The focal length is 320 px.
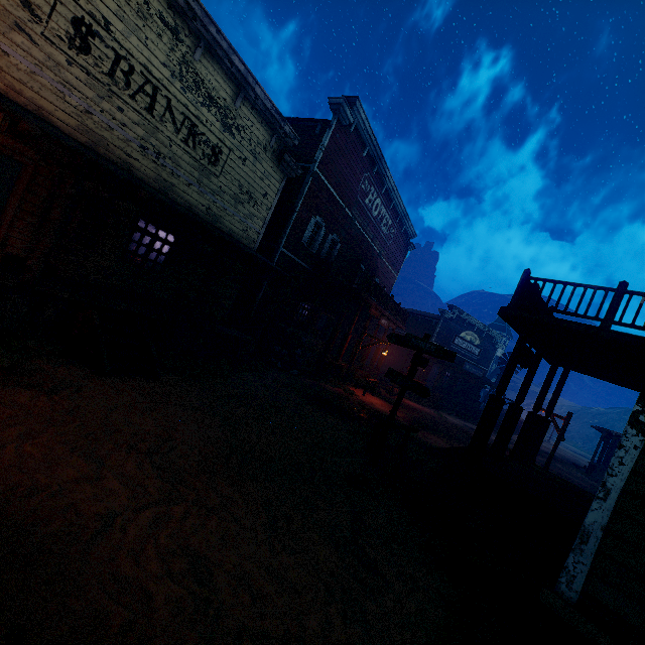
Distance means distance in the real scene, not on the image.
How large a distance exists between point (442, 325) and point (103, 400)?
28634 millimetres

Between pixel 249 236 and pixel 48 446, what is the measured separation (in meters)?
10.3

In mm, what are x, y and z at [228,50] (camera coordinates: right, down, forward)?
(-2721, -7843, 9312)

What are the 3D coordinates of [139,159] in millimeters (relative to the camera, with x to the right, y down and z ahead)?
(-4936, -4392, 8703)

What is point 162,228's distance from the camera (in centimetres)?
984

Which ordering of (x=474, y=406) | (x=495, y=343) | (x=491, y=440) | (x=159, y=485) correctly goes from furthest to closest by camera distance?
(x=495, y=343) > (x=474, y=406) > (x=491, y=440) > (x=159, y=485)

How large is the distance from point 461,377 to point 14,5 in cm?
3183

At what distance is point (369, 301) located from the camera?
17.0 metres

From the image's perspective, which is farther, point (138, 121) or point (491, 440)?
point (491, 440)

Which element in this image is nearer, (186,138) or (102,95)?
(102,95)

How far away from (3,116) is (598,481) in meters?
32.8

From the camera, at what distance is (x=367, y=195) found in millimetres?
19453

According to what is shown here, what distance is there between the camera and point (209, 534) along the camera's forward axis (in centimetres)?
351

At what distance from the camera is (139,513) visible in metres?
3.41

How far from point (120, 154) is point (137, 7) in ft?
10.7

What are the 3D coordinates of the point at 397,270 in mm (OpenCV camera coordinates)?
(6577, -4546, 28250)

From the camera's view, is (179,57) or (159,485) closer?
(159,485)

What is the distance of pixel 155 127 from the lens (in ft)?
28.7

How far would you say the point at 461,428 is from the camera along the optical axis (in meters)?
20.2

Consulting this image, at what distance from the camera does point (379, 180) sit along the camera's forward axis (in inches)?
790

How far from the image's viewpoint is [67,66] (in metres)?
6.95

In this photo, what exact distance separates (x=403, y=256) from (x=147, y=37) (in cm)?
2335

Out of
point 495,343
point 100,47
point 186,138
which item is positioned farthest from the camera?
point 495,343
